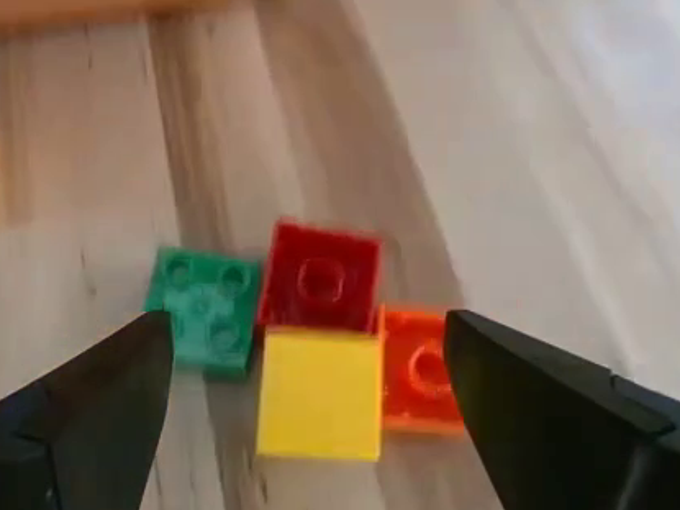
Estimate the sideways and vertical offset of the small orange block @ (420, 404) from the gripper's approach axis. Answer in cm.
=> 3 cm right, 3 cm down
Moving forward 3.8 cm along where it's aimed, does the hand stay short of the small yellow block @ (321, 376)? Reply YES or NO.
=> NO
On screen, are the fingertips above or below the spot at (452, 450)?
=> above
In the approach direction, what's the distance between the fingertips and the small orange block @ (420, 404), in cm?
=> 2 cm
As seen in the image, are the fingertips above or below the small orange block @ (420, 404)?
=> above
